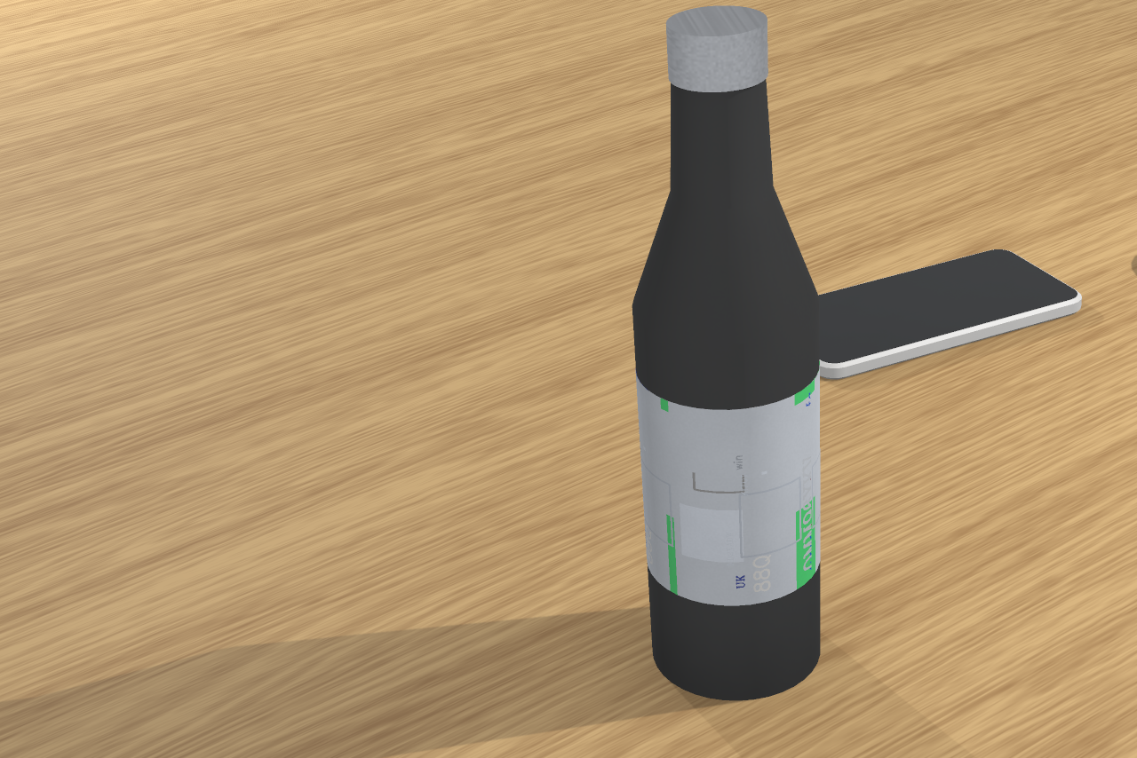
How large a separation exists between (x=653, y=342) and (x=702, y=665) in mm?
121

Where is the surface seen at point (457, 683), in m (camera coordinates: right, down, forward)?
(-0.039, 0.108, 0.634)

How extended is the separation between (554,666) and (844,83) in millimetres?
621

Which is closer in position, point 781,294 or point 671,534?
point 781,294

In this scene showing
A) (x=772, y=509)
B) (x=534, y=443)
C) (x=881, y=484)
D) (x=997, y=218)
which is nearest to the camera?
(x=772, y=509)

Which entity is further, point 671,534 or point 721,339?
point 671,534

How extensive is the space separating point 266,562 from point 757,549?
8.70 inches

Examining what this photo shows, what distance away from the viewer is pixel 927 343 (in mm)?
820

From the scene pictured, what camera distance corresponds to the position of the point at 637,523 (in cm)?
71.7

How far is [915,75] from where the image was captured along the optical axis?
3.802 feet

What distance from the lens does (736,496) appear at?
0.576 meters

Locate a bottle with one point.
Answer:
[727, 384]

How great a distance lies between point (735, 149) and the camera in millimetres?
536

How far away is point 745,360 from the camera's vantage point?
0.552 meters

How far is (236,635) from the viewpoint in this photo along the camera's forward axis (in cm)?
66.9

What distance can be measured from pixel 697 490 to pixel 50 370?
0.419 metres

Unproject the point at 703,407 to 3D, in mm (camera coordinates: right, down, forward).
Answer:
(43, 9, 562)

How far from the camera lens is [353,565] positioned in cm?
70.5
